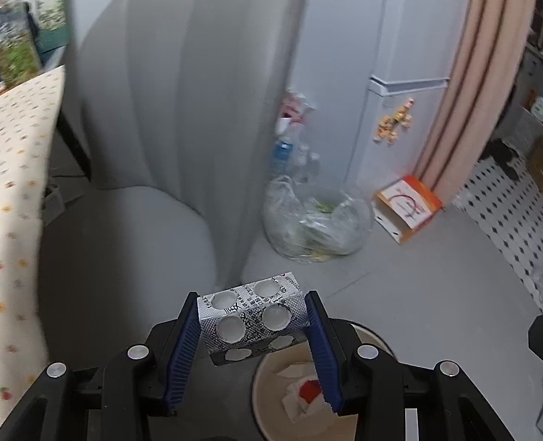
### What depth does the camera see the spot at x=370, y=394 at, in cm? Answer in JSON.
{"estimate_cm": 5.9}

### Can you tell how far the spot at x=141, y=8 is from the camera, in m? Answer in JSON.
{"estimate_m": 0.366}

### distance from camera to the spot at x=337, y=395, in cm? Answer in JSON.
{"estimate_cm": 6.6}

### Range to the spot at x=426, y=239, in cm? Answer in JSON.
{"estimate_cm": 108.9}

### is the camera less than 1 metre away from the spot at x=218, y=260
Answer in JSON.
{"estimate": true}

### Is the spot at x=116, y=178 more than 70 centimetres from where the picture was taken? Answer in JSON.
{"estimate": false}

